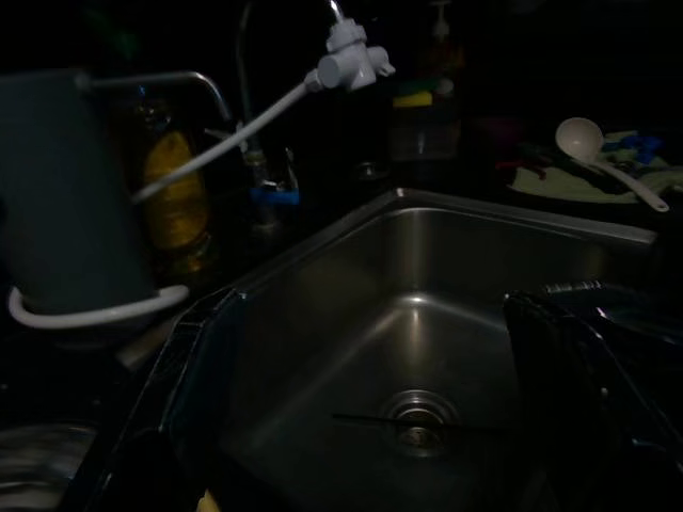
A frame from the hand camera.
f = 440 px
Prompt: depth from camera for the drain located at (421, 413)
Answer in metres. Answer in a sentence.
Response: From the viewpoint of this photo, the drain located at (421, 413) is 0.61 m away.

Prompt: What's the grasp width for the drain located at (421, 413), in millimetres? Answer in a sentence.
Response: To grasp the drain located at (421, 413), the gripper must open about 100 mm.

